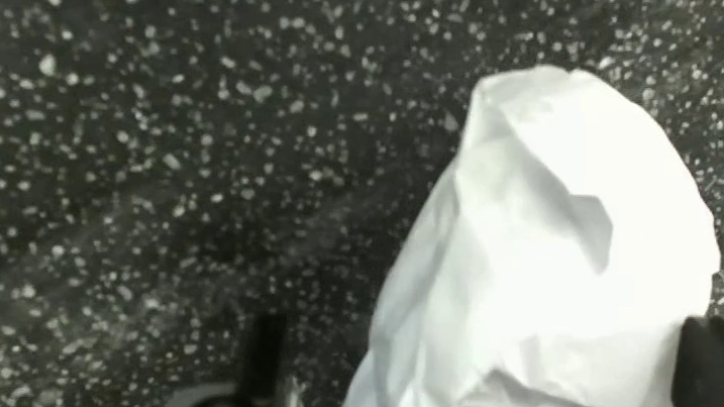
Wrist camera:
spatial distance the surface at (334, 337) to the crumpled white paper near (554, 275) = 6.3 centimeters.
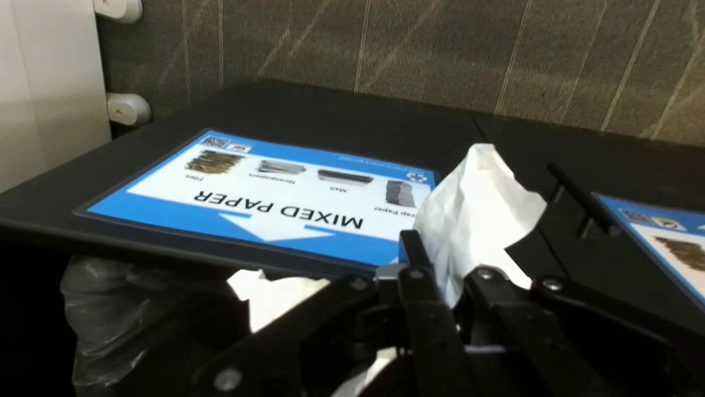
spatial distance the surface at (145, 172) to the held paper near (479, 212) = 33.8 centimeters.
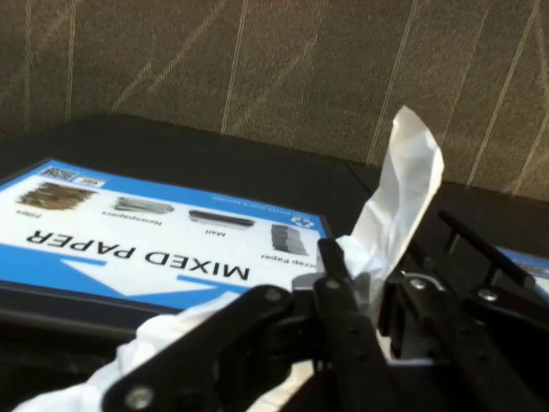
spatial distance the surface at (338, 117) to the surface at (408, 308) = 76.8 centimeters.
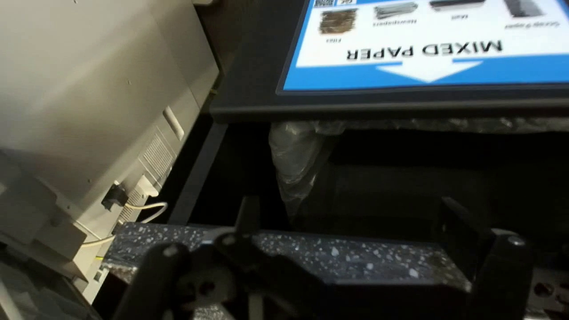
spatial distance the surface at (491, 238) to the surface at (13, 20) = 63.0 centimeters.
